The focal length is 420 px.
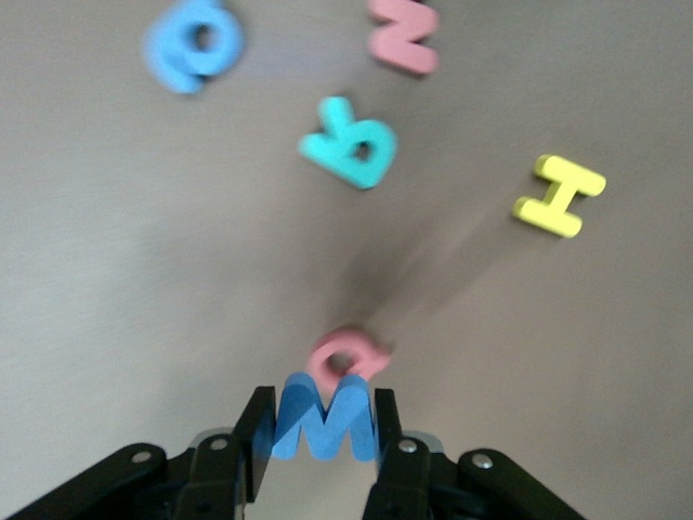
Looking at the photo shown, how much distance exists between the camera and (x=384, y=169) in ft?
0.590

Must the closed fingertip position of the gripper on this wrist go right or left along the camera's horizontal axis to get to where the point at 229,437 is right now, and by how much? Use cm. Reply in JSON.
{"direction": "left", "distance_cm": 2.4}

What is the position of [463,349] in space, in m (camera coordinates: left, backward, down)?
(-0.060, -0.219, 0.044)

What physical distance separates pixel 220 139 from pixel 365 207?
0.067 meters

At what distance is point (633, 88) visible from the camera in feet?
0.586

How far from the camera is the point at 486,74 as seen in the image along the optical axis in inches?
6.75

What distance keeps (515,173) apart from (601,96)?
47mm

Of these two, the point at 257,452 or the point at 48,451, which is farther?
the point at 48,451

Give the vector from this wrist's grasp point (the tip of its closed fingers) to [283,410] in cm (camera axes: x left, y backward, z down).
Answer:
(1.4, 1.4, -1.0)

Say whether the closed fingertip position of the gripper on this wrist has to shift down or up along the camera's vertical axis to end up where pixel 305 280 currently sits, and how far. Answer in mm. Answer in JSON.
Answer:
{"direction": "up", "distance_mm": 55}

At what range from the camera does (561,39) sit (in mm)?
169

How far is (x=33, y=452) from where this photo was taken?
0.219 m

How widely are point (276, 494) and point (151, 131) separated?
8.11 inches

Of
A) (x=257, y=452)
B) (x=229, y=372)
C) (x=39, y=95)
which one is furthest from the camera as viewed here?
(x=229, y=372)

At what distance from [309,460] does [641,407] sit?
197mm

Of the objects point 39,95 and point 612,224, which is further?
point 612,224

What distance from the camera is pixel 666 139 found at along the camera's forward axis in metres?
0.188

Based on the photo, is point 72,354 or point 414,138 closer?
point 414,138

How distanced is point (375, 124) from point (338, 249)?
0.058 metres

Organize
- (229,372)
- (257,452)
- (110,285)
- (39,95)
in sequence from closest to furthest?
(257,452) → (39,95) → (110,285) → (229,372)

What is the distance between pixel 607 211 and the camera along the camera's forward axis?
0.198 meters

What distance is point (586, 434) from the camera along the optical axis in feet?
0.815

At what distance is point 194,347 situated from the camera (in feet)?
0.672

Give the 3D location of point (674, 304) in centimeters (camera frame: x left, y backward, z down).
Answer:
(-17.2, -22.1, 2.1)

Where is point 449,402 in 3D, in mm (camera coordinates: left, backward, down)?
(-55, -230, 76)

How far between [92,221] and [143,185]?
28 mm

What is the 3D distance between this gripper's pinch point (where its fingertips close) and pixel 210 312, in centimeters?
7.7
